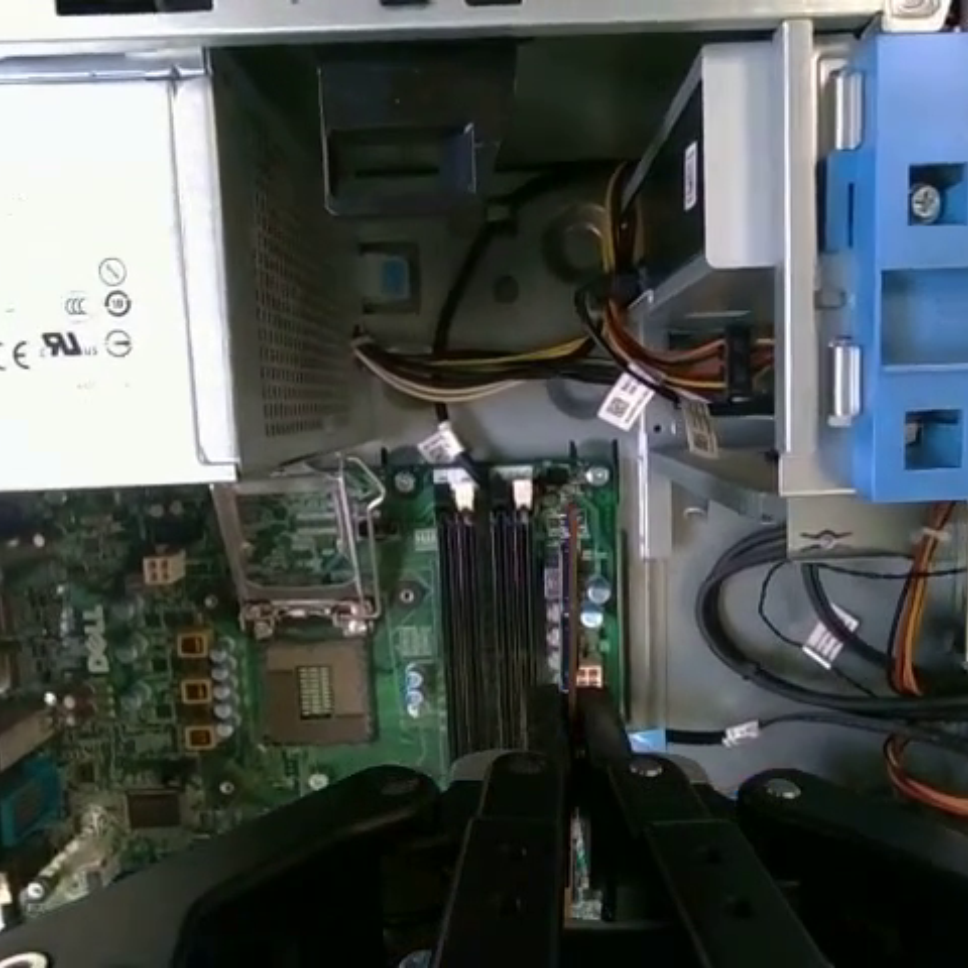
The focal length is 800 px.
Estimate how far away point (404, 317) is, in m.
0.301
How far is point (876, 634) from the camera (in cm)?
32.2
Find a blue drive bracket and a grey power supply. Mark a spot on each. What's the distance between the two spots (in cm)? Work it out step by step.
Blue drive bracket: pixel (956, 265), depth ≈ 14.1 cm
Grey power supply: pixel (31, 265), depth ≈ 15.1 cm
Difference across the image ≈ 17.2 cm
Depth difference = 15.1 - 14.1 = 1.0 cm
Total distance = √(difference across the image² + depth difference²) = √(17.2² + 1.0²) = 17.2 cm
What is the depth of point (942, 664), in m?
0.313
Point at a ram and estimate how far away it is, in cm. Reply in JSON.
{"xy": [569, 603], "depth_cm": 29.7}
